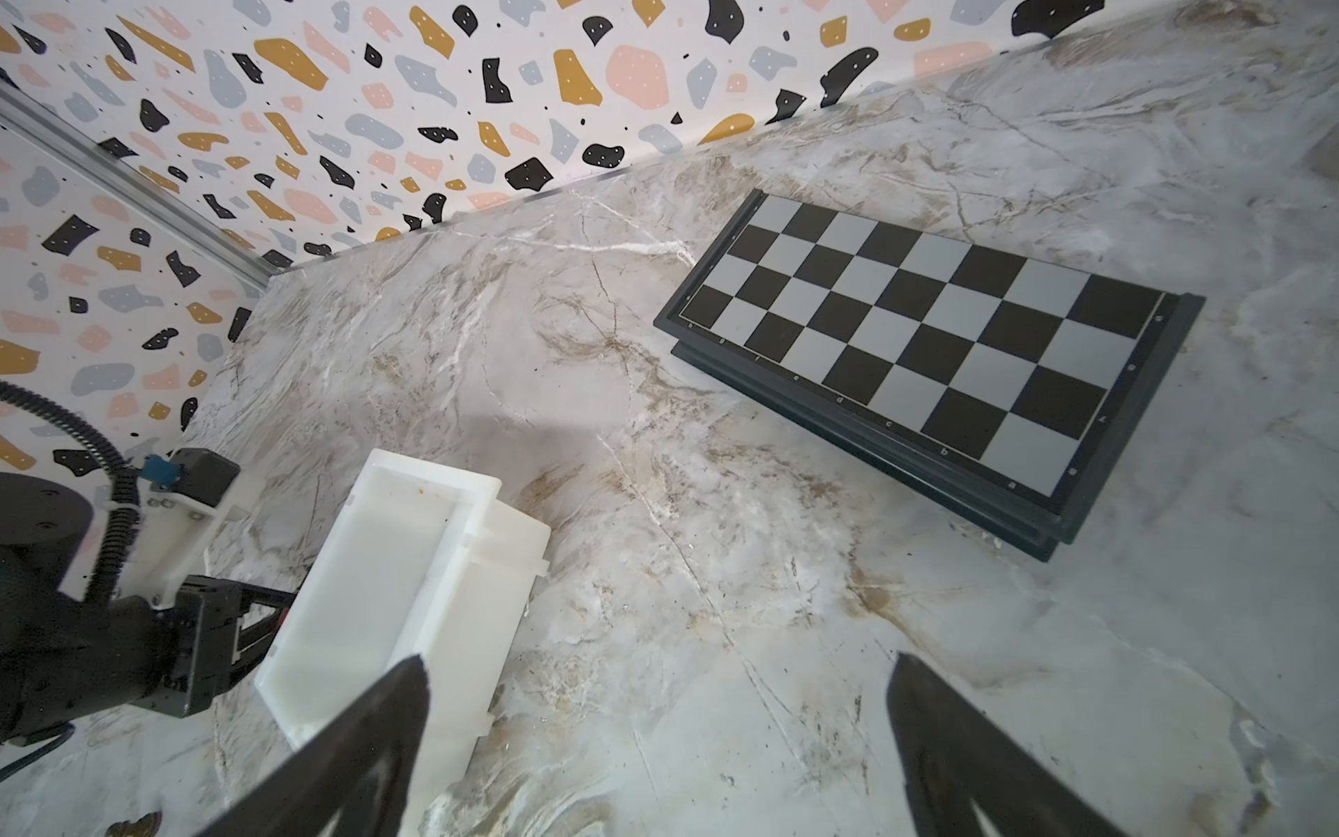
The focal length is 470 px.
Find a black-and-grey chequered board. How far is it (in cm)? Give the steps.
Position in the image: (978, 344)
Endpoints: (746, 223), (1105, 400)
Size in pixels = √((1105 - 746)² + (400 - 223)²) = 400 px
Actual size ≈ 22.1 cm
Distance = focal length · actual size / size in pixels = 470 · 22.1 / 400 = 26.0 cm
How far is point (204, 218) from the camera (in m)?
0.680
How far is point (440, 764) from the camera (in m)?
0.257
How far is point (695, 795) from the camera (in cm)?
23.6
